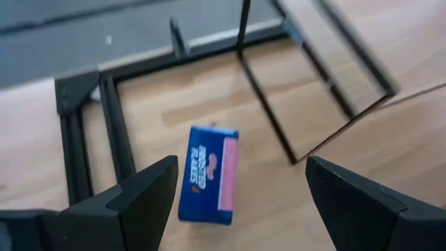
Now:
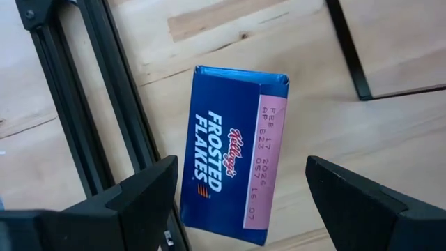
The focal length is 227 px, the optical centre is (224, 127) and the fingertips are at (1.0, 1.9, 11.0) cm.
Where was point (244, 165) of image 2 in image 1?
[218, 173]
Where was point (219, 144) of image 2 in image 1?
[204, 162]
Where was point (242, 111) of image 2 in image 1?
[216, 147]
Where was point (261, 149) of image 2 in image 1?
[226, 164]
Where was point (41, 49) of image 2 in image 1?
[65, 129]
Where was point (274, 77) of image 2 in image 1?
[232, 131]
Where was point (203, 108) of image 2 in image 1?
[196, 144]
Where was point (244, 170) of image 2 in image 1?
[218, 175]
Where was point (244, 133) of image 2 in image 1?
[217, 159]
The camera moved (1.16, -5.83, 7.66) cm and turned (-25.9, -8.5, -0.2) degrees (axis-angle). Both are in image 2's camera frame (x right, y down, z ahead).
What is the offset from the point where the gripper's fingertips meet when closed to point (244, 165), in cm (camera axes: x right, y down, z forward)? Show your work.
Same point in image 1: (218, 173)
Lens distortion: small
Without the rotation = (218, 173) rotated by (25.9, 8.5, 0.2) degrees = (253, 68)
Shift in y = 68 - 165 = -97 px
Pixels from centre = 68 - 127 = -59 px
Depth = (focal length * move down - pixels from centre * move ahead) / shift = (227 * (-5.83) - (-59) * 7.66) / (-97) = (-1323.41 - (-451.94)) / (-97) = -871.47 / (-97) = 9.0 cm
Right of the camera = (x - centre x) * depth / focal length = (244 - 224) * 9.0 / 227 = 0.8 cm
Down from the camera = (y - centre y) * depth / focal length = (165 - 127) * 9.0 / 227 = 1.5 cm
Offset = (right, down, depth) - fingertips = (0.8, 1.5, 9.0) - (1.0, 1.9, 11.0) = (-0.2, -0.4, -2.0) cm
Between the fingers? maybe
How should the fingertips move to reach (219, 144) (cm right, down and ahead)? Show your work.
Same point in image 1: (204, 162)
Lens distortion: small
Without the rotation = (204, 162) rotated by (25.9, 8.5, 0.2) degrees = (238, 57)
Shift in y = 57 - 144 = -87 px
Pixels from centre = 57 - 127 = -70 px
Depth = (focal length * move down - pixels from centre * move ahead) / shift = (227 * (-5.83) - (-70) * 7.66) / (-87) = (-1323.41 - (-536.2)) / (-87) = -787.21 / (-87) = 9.0 cm
Right of the camera = (x - centre x) * depth / focal length = (219 - 224) * 9.0 / 227 = -0.2 cm
Down from the camera = (y - centre y) * depth / focal length = (144 - 127) * 9.0 / 227 = 0.7 cm
Offset = (right, down, depth) - fingertips = (-0.2, 0.7, 9.0) - (1.0, 1.9, 11.0) = (-1.2, -1.2, -2.0) cm
Between the fingers? no
